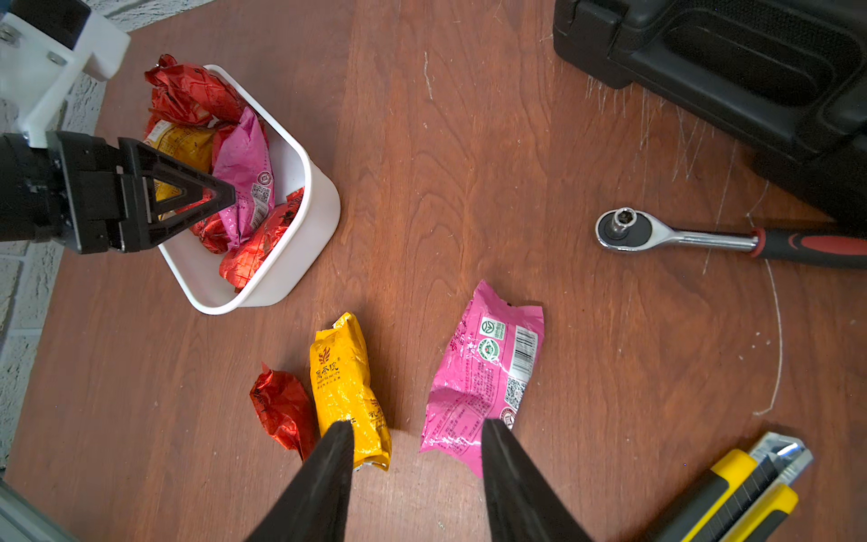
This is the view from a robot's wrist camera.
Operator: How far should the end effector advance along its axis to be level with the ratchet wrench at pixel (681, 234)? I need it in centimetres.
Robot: Approx. 12 cm.
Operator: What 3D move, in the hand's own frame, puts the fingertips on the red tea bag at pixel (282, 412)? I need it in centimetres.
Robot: Move 11 cm left, 12 cm down and 10 cm forward.
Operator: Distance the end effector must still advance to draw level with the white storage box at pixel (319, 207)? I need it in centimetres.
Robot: Roughly 19 cm.
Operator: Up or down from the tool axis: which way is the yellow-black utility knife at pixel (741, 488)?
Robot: It's down in the gripper's frame.
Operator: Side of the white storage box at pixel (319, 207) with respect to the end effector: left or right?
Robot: I'm going with left.
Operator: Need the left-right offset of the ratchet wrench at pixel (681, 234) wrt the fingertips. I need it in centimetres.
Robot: It's 16 cm right.
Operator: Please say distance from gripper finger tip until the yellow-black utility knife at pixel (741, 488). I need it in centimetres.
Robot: Roughly 20 cm.
